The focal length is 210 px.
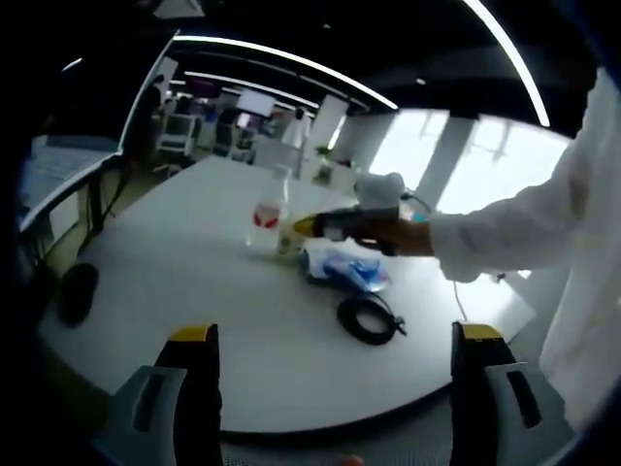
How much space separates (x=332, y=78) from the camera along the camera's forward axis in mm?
3852

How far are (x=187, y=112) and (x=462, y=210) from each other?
4092 millimetres

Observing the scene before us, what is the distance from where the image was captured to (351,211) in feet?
1.154

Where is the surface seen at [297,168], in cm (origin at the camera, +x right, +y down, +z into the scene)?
(-27.6, -61.4, 174.3)

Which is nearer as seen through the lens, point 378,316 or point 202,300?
point 202,300

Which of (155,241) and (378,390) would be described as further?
(155,241)

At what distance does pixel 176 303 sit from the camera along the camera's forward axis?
0.689 feet

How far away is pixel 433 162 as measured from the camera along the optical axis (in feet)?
9.791

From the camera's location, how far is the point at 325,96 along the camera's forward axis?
474.9 cm

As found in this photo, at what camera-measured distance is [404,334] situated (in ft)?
1.065

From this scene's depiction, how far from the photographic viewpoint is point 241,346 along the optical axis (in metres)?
0.210

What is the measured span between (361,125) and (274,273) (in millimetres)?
5796

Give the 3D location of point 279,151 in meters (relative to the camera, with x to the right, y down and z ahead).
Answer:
(-0.412, -0.727, 1.611)

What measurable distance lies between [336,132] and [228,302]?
19.545 feet

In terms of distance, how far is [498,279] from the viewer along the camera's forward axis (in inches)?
49.56

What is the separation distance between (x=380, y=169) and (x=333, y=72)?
2337mm

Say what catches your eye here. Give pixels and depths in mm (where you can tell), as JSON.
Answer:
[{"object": "white table", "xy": [194, 282], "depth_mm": 257}, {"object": "coiled black cable", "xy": [367, 317]}, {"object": "blue-and-white packet", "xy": [344, 267], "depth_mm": 391}, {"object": "white sleeve", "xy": [514, 233]}, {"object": "clear bottle", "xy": [269, 218]}]

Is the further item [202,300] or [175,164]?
[175,164]
